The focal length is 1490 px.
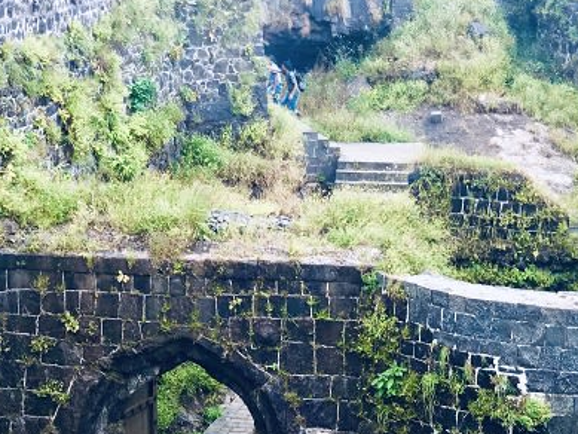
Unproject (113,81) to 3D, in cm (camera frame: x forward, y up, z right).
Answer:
(1862, 168, -217)

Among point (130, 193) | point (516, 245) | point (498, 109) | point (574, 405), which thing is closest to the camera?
point (574, 405)

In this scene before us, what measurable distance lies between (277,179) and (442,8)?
23.1 ft

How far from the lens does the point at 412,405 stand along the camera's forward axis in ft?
44.4

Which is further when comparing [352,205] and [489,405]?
[352,205]

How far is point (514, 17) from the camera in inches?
1035

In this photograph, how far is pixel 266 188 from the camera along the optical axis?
20214 millimetres

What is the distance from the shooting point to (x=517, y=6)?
26430mm

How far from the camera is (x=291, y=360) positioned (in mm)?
14325

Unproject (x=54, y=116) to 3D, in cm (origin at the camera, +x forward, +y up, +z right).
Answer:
(1710, 114, -266)

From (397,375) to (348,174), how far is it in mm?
7054

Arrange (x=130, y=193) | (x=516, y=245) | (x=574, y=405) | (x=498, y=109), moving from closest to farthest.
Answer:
(x=574, y=405) < (x=130, y=193) < (x=516, y=245) < (x=498, y=109)

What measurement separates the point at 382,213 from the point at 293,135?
203 inches

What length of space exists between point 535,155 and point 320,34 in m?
5.22

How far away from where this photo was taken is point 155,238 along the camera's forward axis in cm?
1460

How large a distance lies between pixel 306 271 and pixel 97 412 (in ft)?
8.29

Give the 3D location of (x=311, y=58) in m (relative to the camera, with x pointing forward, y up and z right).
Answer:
(25.60, 2.71, 0.38)

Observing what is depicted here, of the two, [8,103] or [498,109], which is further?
[498,109]

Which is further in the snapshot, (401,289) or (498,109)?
(498,109)

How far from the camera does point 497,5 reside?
26464 millimetres

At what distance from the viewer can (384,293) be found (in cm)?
1392

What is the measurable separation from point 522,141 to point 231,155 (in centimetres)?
468

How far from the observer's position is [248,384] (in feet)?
47.5
